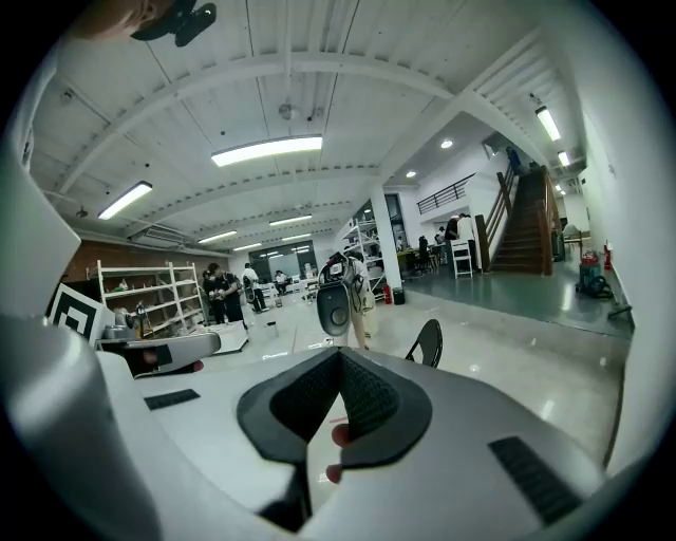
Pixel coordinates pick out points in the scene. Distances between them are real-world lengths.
| direct distance the spot at pixel column 490, row 254–the spot at pixel column 359, row 198 | 3.62 meters |
| the spot at pixel column 414, row 143 depth from viewpoint | 1.88 meters |
| sensor-to-spot at pixel column 490, row 254 distance | 2.95 meters |
| the spot at pixel column 419, row 292 vs the spot at pixel column 413, row 321 closest | the spot at pixel column 413, row 321 |
| farther of the spot at pixel column 252, row 169 and the spot at pixel column 359, row 198 | the spot at pixel column 359, row 198 |
| the spot at pixel column 196, row 317 range from camera | 3.94 meters |
| straight-line distance the spot at pixel column 414, row 143 to the spot at pixel column 419, row 292 | 2.53 meters |
